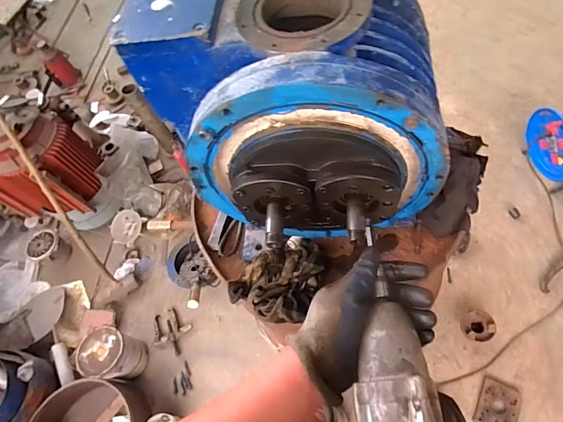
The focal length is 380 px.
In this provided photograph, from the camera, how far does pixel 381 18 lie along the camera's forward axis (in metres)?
0.50

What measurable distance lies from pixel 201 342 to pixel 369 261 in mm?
1369

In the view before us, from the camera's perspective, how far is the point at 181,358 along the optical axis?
1595 millimetres

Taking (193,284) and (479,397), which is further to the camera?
(193,284)

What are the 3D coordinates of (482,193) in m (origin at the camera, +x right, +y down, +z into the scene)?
(0.918, -0.081, 1.686)

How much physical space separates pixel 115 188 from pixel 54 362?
0.76 meters

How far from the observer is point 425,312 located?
37.9 centimetres

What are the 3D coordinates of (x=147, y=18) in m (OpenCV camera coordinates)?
(-0.157, -0.228, 0.471)

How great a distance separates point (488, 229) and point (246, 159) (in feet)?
4.90

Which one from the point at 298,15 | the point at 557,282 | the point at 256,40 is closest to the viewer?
the point at 256,40

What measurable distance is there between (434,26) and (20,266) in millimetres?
2620

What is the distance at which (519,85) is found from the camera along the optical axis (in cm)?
201.1

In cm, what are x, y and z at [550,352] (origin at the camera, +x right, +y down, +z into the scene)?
(97.5, 51.4, 131.9)

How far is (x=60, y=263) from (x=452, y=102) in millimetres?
2058

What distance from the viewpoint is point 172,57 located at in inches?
18.68

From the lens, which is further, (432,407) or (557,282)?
(557,282)

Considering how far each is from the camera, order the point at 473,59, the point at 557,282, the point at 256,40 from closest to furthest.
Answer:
the point at 256,40, the point at 557,282, the point at 473,59

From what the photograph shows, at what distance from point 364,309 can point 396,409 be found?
3.75 inches

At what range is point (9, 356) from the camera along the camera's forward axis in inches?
58.48

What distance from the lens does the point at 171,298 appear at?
1.72m

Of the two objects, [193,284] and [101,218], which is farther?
[101,218]

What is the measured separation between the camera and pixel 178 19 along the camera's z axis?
45.9 centimetres

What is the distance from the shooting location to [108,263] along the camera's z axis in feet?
6.20
